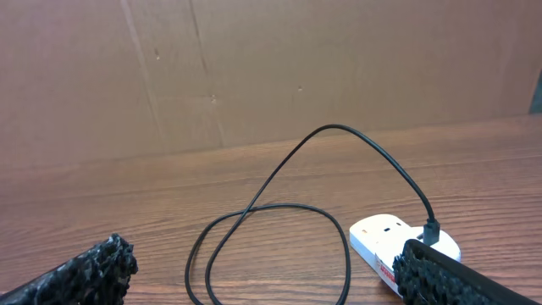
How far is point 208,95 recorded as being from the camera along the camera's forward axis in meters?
0.61

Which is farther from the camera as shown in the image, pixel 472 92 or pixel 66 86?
pixel 66 86

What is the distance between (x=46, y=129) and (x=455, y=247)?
0.85m

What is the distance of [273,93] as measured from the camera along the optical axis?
1.947ft

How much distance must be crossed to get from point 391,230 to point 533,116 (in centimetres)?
49.5

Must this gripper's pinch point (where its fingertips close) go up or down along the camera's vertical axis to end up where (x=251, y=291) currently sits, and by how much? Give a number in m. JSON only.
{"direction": "down", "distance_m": 0.114}

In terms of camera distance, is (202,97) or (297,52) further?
(202,97)

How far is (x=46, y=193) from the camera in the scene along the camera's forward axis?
0.57 metres

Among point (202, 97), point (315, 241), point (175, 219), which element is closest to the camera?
point (315, 241)

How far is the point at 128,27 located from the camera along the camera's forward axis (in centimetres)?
56.2

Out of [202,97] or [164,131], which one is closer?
[202,97]

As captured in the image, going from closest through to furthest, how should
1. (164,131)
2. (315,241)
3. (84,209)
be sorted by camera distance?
1. (315,241)
2. (84,209)
3. (164,131)

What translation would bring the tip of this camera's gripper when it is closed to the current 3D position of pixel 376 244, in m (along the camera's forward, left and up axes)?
(0.191, -0.113, -0.062)

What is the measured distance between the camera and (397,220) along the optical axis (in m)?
0.32

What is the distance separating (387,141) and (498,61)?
0.860ft

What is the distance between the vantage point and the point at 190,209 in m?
0.44

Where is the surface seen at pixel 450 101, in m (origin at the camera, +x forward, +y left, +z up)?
(0.569, -0.381, 0.105)

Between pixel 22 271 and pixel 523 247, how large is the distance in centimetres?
61.5

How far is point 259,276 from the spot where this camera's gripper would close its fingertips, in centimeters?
23.7

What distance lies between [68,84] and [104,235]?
0.41 m

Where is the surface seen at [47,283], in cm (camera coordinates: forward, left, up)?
(6.2, 5.0, -3.0)

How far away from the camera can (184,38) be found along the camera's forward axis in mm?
562

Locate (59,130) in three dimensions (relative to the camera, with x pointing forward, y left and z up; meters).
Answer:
(0.671, 0.515, 0.050)

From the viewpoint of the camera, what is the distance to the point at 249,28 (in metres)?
0.54

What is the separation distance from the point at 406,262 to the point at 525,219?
1.149ft

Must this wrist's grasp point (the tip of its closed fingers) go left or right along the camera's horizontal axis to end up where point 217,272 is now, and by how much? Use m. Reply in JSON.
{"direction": "left", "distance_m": 0.060}

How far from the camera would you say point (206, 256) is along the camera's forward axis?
347 millimetres
